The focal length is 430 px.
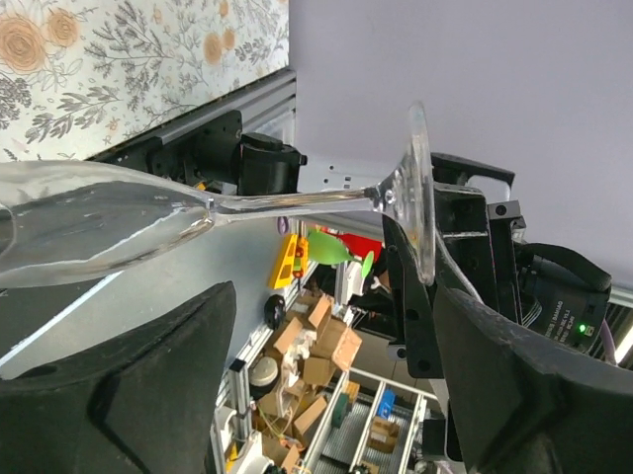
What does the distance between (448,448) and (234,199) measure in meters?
0.178

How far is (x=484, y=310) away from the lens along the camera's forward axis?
0.111 meters

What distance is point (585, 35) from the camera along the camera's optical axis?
1.986 ft

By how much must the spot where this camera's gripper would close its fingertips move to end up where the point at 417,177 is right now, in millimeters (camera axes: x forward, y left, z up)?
(5, -30, 42)

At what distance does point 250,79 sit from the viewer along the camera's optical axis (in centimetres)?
67.6

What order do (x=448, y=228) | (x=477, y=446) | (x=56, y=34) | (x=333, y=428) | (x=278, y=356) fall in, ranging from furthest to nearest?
(x=333, y=428) > (x=278, y=356) > (x=56, y=34) > (x=448, y=228) > (x=477, y=446)

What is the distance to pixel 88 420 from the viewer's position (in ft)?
0.212

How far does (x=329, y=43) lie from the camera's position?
76.9 centimetres

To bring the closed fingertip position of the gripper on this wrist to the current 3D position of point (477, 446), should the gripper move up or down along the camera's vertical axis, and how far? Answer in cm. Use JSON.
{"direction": "down", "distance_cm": 3.2}

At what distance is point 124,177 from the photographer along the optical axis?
169 millimetres

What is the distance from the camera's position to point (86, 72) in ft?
1.340

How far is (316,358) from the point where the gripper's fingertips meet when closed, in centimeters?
328.7

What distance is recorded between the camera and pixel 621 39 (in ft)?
1.930

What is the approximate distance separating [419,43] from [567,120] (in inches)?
10.86

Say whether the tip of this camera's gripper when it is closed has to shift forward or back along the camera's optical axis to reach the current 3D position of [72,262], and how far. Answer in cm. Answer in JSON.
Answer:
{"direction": "forward", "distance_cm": 1.9}

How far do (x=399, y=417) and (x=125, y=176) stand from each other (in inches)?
163.47

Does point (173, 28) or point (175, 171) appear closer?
point (173, 28)

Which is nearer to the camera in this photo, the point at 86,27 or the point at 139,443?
the point at 139,443

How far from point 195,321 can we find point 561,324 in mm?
259

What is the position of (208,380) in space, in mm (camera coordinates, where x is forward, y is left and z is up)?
(119, 30, -40)

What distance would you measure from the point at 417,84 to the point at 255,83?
0.282 meters

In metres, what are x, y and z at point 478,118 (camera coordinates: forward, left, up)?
(0.729, -0.284, 0.209)

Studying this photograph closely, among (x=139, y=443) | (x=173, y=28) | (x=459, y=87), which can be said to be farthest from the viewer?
(x=459, y=87)

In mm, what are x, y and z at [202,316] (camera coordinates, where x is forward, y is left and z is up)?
(113, 30, -21)

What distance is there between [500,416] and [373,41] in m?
0.754

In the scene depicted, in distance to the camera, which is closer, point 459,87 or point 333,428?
point 459,87

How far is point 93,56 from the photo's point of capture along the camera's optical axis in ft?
1.345
